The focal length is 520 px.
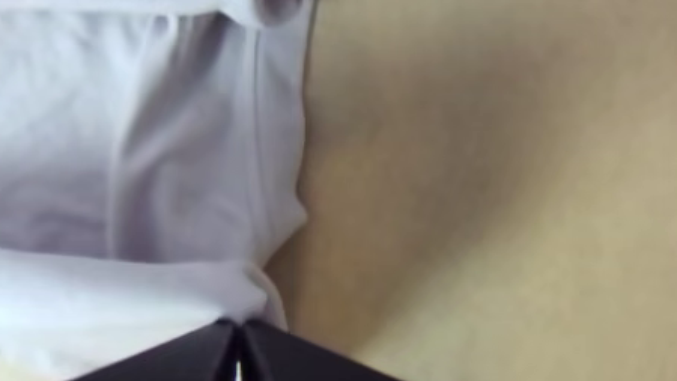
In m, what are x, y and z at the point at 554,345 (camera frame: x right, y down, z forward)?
(0.107, 0.073, 0.228)

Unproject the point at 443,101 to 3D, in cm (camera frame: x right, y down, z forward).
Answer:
(4.4, -3.6, 21.0)

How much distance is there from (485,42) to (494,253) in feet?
0.294

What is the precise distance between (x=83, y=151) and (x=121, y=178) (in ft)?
0.080

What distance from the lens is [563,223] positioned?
0.712 ft

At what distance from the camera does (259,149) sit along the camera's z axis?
0.204 m

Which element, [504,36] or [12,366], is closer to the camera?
[504,36]

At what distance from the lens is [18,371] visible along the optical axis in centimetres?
23.6

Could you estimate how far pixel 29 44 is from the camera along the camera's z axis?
0.196 meters

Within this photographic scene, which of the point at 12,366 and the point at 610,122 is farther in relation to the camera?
the point at 12,366

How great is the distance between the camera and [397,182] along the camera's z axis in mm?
216

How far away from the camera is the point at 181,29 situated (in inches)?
7.57

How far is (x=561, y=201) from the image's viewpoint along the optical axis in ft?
0.707

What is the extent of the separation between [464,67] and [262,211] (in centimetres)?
10.3

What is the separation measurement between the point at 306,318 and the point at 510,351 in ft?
0.326

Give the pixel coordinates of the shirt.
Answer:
(62,304)

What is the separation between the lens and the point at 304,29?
204mm
